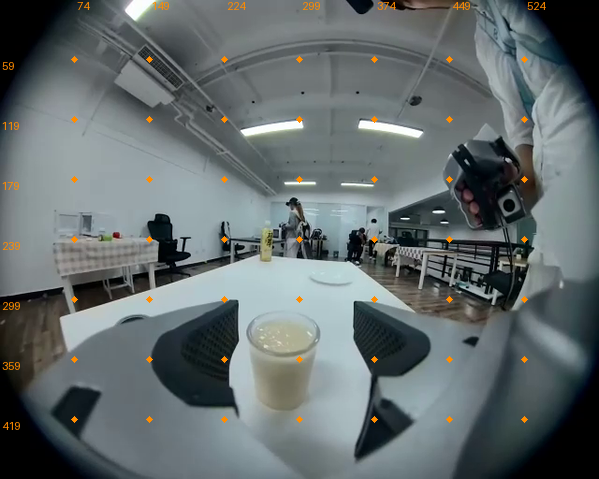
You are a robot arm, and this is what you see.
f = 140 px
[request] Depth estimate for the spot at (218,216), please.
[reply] 3.55 meters
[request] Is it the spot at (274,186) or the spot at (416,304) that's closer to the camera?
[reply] The spot at (416,304)
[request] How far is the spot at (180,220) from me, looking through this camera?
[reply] 2.39 meters
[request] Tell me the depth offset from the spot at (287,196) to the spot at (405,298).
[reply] -4.36 meters
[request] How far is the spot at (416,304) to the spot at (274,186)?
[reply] 6.42 meters
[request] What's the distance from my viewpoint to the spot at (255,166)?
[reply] 4.62 meters
